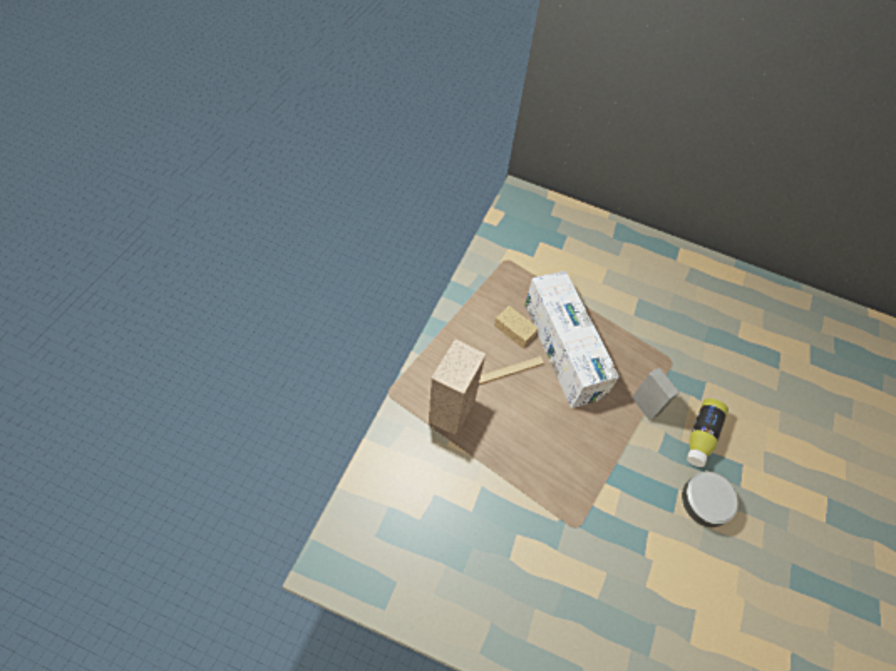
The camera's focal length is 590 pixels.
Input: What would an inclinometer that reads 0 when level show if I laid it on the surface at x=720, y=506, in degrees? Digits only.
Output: 0
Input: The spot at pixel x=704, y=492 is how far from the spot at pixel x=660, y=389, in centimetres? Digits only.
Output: 18.0
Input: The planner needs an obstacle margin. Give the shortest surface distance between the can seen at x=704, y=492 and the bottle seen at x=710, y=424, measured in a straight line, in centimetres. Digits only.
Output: 1.1
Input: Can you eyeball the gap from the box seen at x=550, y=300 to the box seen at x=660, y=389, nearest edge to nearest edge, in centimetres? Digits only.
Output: 5.1
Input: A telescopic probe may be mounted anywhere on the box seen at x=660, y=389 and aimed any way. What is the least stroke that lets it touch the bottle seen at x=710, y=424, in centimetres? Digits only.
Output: 5.9
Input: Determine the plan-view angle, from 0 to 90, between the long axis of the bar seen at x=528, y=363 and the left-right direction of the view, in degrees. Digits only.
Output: 20
